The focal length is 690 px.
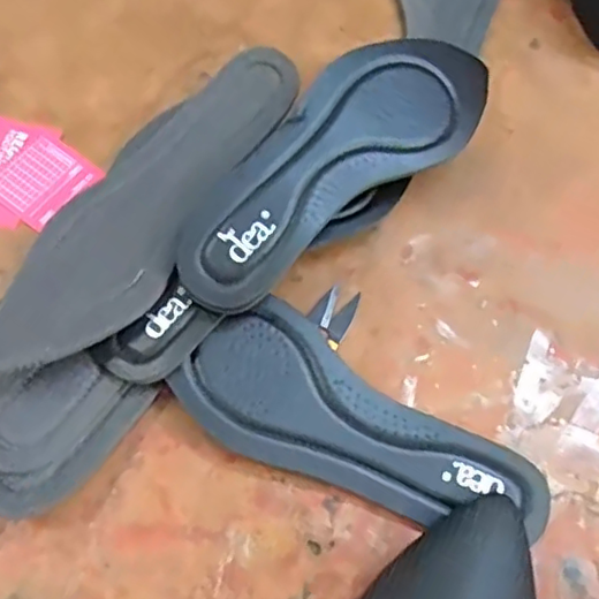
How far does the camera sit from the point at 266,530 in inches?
13.71

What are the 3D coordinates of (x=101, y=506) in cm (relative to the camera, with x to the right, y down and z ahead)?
(-10.0, 10.4, 35.0)

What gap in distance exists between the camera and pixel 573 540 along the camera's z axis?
35.2cm

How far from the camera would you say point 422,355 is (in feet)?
1.29

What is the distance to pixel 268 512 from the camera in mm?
352

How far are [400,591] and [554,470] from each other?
114 mm

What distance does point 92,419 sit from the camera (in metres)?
0.35

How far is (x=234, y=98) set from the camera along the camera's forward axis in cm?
41.4

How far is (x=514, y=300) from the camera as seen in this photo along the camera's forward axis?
0.41 metres

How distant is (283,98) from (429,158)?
0.310 ft

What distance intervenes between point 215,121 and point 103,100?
0.10 m

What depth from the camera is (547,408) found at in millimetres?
381

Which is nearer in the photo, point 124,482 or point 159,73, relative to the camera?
point 124,482

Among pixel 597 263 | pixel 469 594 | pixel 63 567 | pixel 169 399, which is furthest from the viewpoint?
pixel 597 263

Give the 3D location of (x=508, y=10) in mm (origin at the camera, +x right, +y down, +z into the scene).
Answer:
(150, -207, 494)

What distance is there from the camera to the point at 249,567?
1.121ft

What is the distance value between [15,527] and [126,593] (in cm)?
6.6

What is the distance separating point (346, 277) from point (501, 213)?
0.370 feet

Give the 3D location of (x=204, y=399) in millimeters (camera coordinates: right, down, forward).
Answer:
(-50, 53, 366)

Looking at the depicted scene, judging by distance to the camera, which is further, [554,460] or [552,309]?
[552,309]

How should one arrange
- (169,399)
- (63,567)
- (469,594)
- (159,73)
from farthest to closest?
(159,73) > (169,399) > (63,567) > (469,594)

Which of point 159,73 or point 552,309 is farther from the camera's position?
point 159,73

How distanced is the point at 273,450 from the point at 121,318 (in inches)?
4.13
